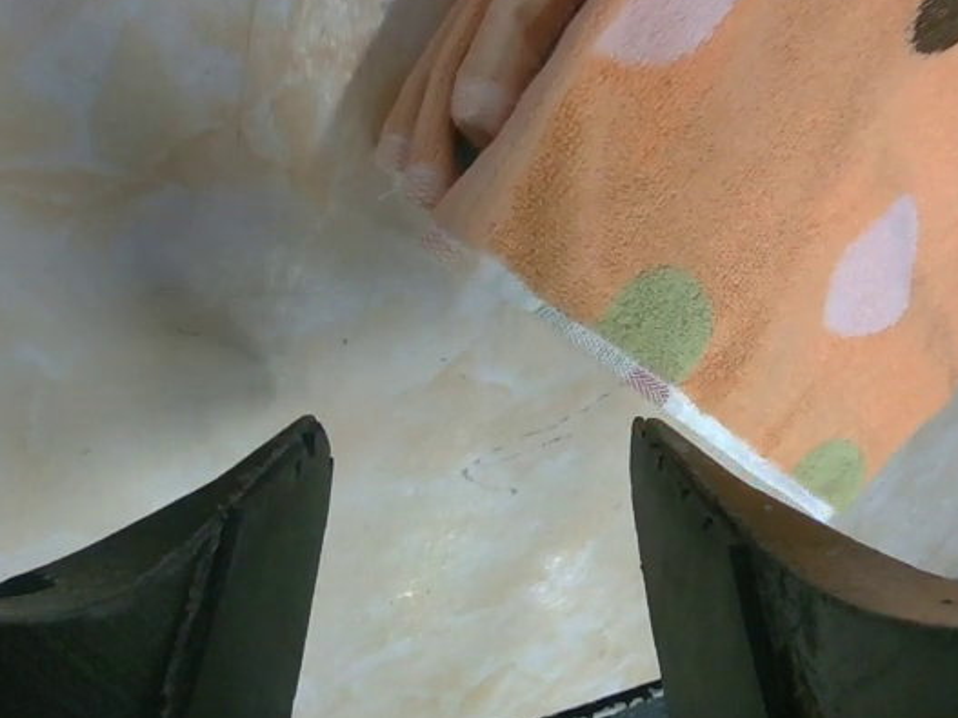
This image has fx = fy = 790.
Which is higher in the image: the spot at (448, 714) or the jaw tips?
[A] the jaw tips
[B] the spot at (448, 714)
A

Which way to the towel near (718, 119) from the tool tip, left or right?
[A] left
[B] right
B

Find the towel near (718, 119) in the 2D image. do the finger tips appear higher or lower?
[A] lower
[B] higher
A

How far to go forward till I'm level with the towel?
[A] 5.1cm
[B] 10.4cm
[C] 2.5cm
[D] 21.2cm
A

